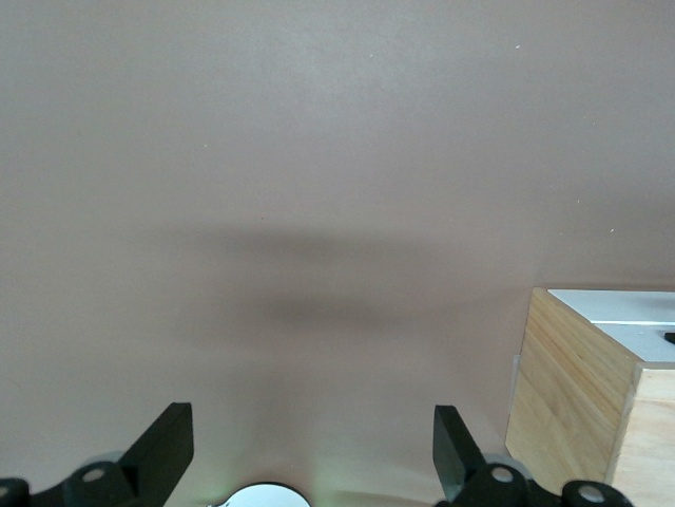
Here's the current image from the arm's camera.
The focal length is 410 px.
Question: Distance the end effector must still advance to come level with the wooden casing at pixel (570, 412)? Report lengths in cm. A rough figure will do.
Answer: 29

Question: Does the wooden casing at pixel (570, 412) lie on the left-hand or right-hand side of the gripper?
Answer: right

